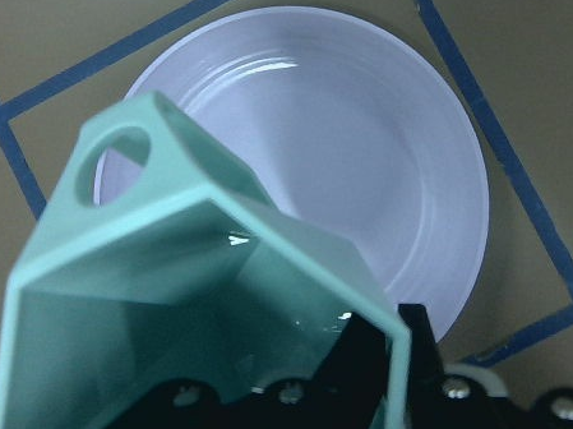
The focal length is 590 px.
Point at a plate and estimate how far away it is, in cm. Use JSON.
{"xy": [355, 135], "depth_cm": 31.4}
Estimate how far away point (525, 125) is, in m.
0.31
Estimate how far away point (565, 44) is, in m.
0.31
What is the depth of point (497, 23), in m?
0.32
